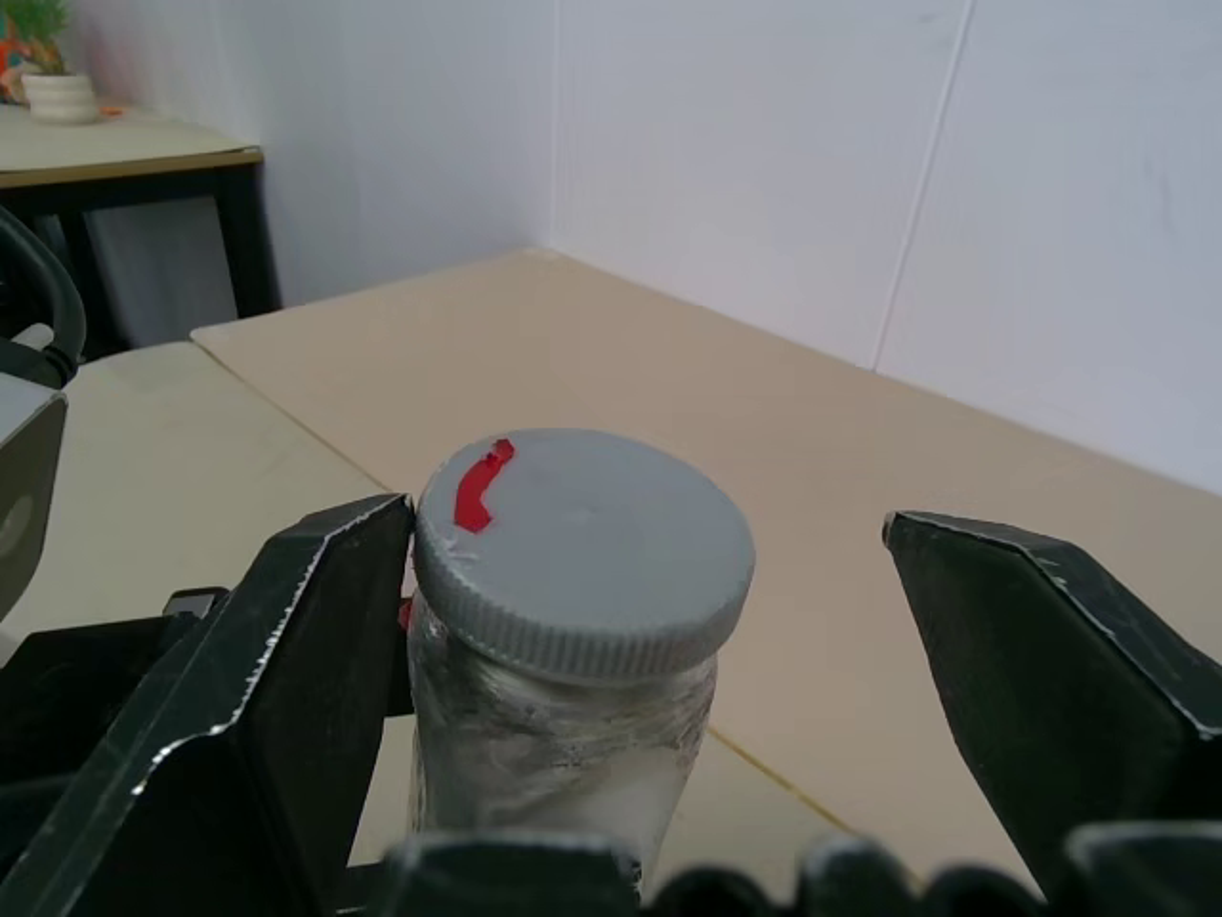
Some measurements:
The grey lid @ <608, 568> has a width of 4 cm.
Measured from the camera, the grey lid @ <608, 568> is 8 cm away.
